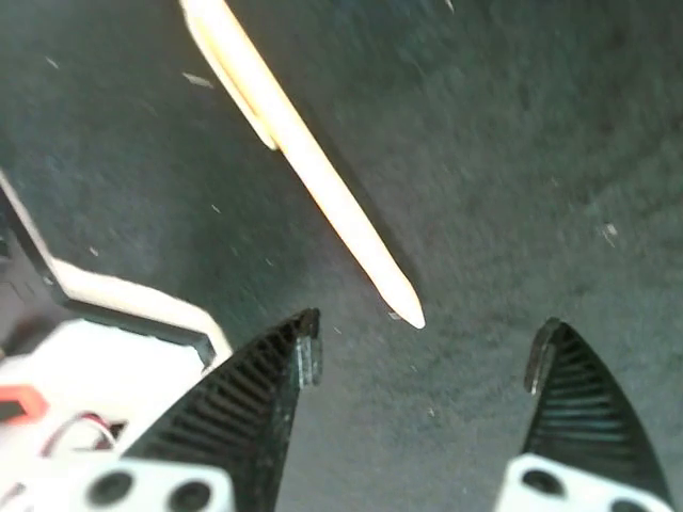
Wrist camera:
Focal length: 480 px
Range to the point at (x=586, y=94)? Approx. 15.3 cm.
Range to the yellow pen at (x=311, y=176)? Approx. 16.6 cm.
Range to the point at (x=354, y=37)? Approx. 14.8 cm.
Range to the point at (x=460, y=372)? Approx. 20.6 cm.
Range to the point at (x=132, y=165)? Approx. 16.9 cm.
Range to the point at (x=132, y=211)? Approx. 17.7 cm.
